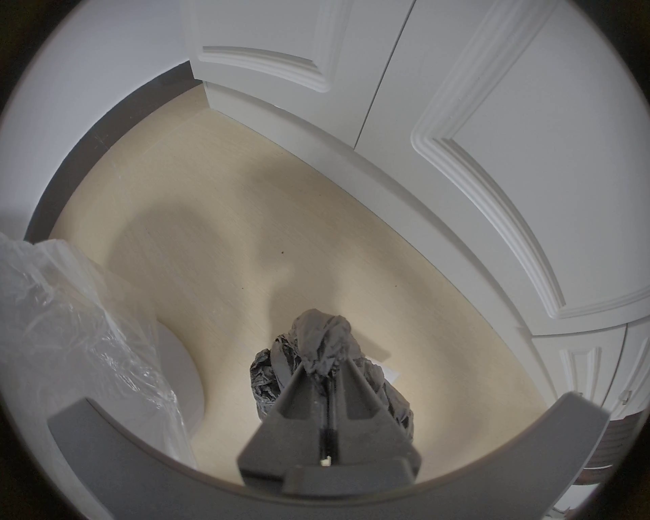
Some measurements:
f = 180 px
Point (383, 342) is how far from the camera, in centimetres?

21.7 centimetres

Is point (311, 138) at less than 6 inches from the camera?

no

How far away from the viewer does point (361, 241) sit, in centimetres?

25.4 centimetres

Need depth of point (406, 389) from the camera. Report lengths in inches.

7.9 inches

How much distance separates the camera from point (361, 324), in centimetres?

22.0 centimetres

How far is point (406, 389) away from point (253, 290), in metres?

0.253 metres

